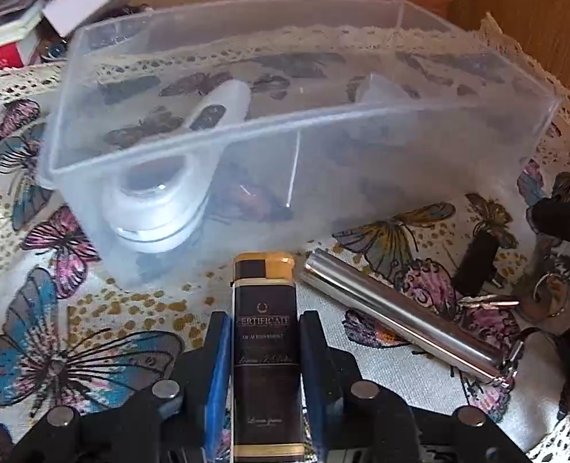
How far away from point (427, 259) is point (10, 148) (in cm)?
26.8

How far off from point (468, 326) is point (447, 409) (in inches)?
1.62

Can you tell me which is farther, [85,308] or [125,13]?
[125,13]

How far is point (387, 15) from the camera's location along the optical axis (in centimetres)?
24.3

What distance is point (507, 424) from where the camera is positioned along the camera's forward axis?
0.111 metres

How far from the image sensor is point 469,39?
0.637ft

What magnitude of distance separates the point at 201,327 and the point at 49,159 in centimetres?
8.5

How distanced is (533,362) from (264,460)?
13.1 centimetres

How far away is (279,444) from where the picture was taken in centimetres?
8.9

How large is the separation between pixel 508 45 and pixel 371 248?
1.198 feet

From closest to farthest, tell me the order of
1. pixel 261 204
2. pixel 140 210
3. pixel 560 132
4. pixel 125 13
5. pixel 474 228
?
1. pixel 140 210
2. pixel 261 204
3. pixel 474 228
4. pixel 125 13
5. pixel 560 132

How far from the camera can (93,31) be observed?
172mm

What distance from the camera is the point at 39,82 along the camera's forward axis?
0.674 feet

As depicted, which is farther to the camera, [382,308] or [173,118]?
[173,118]

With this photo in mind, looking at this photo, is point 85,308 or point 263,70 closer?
point 85,308

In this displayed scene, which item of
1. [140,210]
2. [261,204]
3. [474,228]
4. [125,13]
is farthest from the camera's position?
[125,13]

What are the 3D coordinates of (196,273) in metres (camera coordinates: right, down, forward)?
(-0.038, 0.018, 0.147)

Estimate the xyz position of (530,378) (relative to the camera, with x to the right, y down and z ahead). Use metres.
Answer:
(0.114, 0.067, 0.123)

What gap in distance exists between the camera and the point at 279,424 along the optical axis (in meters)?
0.093

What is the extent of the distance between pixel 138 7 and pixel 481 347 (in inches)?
14.01

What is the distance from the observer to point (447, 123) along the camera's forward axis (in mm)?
133

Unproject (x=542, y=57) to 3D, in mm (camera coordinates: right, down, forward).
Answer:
(305, -203, 292)

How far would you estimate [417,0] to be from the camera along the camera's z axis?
0.379 metres
